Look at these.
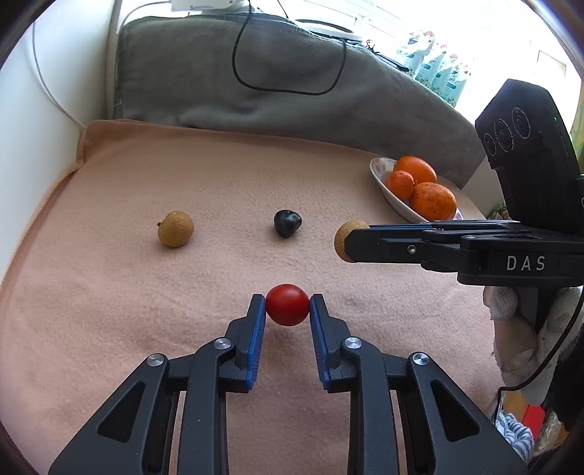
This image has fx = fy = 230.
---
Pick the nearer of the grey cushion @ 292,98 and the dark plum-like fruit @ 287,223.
the dark plum-like fruit

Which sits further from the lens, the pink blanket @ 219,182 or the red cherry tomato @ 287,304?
the pink blanket

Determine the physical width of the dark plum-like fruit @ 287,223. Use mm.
24 mm

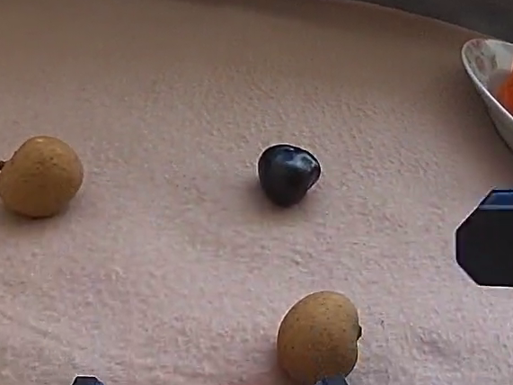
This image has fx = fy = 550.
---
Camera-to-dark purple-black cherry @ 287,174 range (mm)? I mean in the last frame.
213 mm

